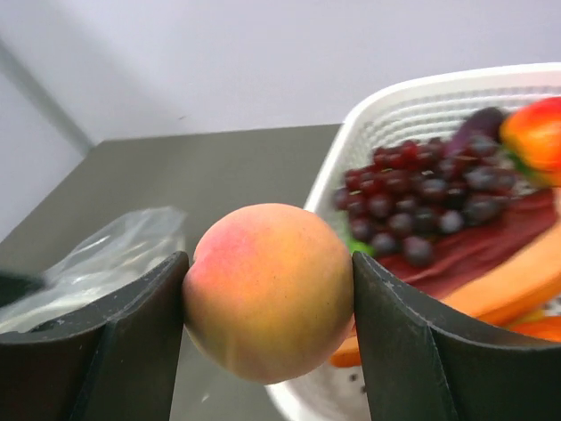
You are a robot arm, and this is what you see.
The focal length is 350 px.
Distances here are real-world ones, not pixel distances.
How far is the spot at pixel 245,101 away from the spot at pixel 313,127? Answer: approx. 4.8 in
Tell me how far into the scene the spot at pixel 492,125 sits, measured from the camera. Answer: approx. 13.0 in
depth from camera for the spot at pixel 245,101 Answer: approx. 22.5 in
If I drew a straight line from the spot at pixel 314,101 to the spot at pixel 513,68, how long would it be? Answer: approx. 10.1 in
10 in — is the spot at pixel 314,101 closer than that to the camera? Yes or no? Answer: no
